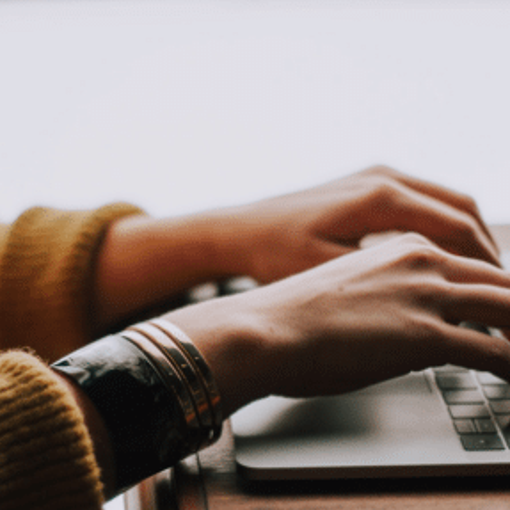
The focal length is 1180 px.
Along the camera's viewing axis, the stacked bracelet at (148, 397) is 56.6 cm out.
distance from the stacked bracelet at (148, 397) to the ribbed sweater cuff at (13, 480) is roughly 7.7 cm
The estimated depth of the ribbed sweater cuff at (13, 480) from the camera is 53.1 cm.
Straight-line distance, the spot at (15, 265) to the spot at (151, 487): 22.9 cm.
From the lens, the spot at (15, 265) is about 75.6 cm away.
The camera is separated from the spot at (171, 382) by 57.1 cm.
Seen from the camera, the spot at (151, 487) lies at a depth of 58.0 cm.
